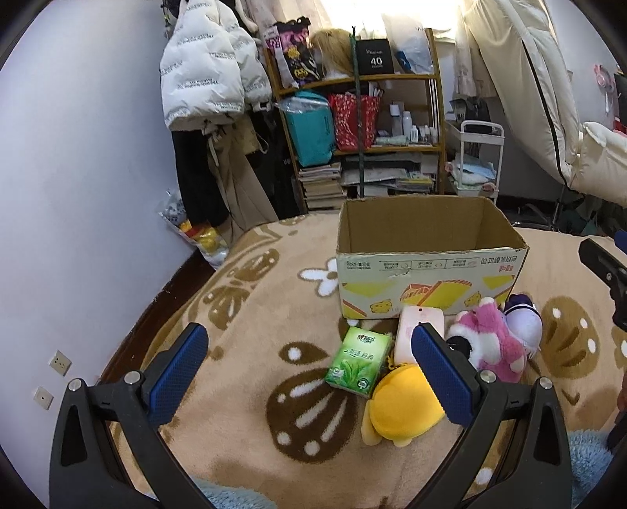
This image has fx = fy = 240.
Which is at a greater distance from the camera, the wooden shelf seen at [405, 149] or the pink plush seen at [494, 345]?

Looks like the wooden shelf.

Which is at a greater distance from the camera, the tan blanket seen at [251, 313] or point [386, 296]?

Looks like the tan blanket seen at [251, 313].

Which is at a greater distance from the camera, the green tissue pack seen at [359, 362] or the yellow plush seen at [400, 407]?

Looks like the green tissue pack.

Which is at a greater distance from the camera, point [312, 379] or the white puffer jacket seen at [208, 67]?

Looks like the white puffer jacket seen at [208, 67].

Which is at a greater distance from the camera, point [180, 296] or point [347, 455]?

Looks like point [180, 296].

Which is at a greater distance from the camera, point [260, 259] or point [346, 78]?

Looks like point [346, 78].

